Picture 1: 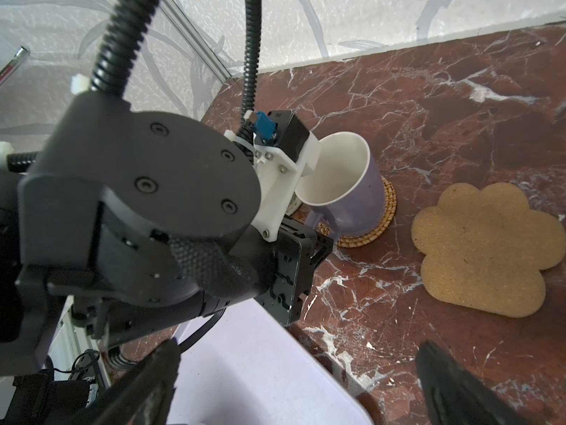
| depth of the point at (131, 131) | 85 mm |
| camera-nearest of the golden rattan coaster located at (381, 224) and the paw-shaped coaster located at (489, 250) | the paw-shaped coaster |
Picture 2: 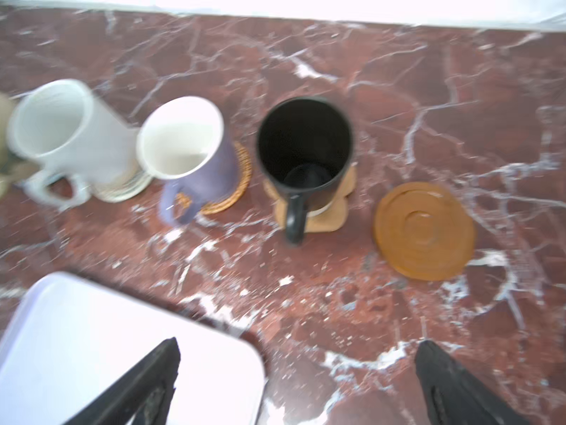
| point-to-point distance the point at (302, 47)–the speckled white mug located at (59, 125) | 347 mm |
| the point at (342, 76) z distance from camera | 357 mm |
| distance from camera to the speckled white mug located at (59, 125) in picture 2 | 307 mm |
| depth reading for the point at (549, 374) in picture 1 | 170 mm |
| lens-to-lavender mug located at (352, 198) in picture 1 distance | 224 mm |
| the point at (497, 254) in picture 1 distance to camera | 212 mm |
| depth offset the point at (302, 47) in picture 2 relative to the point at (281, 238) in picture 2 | 87 mm |
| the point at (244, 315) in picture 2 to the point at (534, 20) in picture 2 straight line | 595 mm |
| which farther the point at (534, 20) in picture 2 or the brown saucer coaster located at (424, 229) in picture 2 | the point at (534, 20) in picture 2 |
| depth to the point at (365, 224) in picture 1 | 260 mm |
